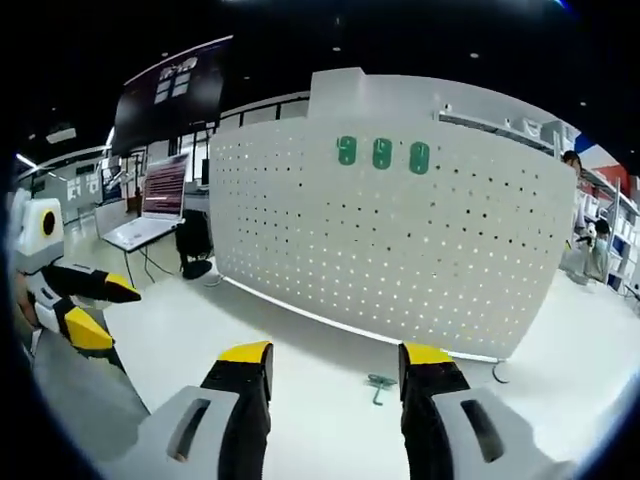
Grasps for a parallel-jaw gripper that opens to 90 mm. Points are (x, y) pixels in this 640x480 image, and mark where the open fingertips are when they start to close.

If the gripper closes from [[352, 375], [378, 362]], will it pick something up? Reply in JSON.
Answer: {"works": false, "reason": "misses"}

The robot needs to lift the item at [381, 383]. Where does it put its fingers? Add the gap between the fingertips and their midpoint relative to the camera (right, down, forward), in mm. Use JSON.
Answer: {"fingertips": [[370, 394], [393, 375]], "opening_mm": 53, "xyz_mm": [73, 204, 258]}

